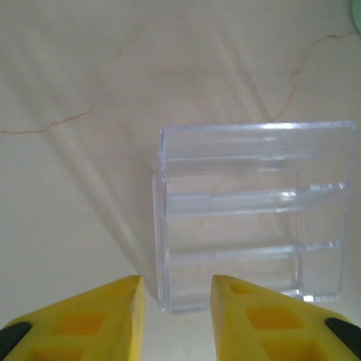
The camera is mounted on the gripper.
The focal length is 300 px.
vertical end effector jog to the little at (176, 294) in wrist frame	down 89 mm
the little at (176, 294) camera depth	206 mm
